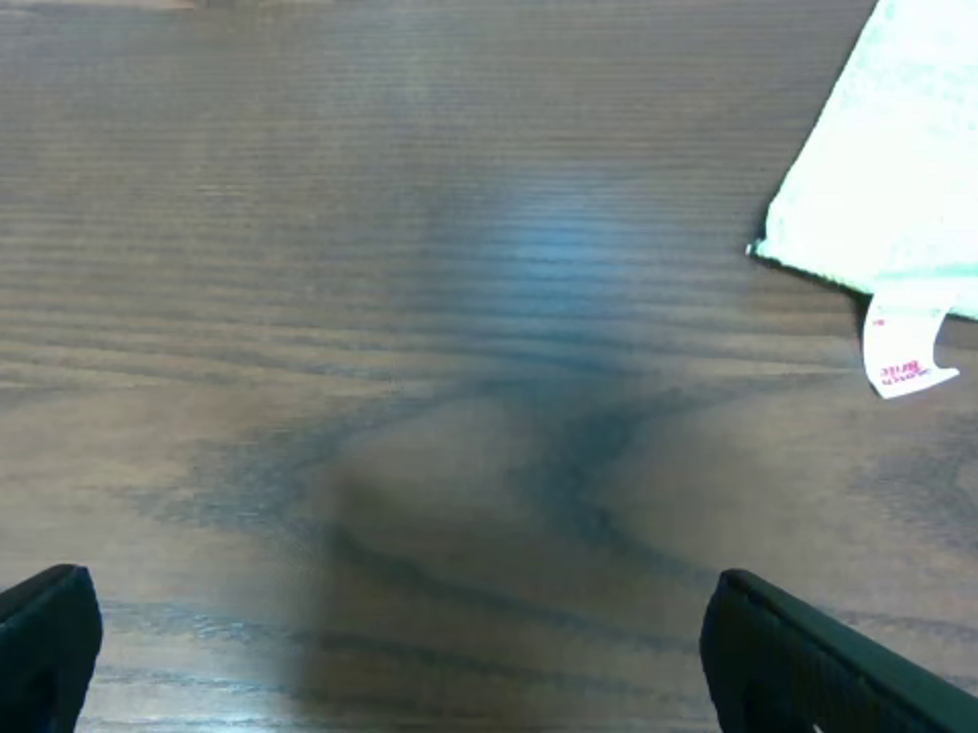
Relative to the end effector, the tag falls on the right.
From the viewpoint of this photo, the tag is 21.5 cm away.
